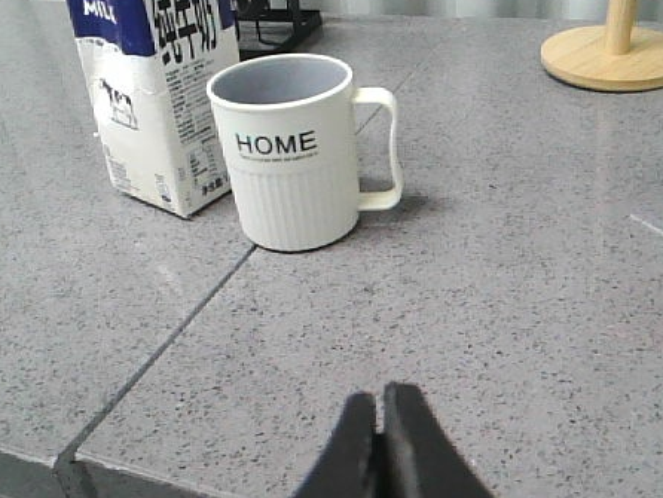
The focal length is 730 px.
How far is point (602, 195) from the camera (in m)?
0.460
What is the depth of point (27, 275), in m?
0.438
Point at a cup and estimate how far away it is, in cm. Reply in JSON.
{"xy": [283, 107], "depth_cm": 37.2}
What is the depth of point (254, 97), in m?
0.432
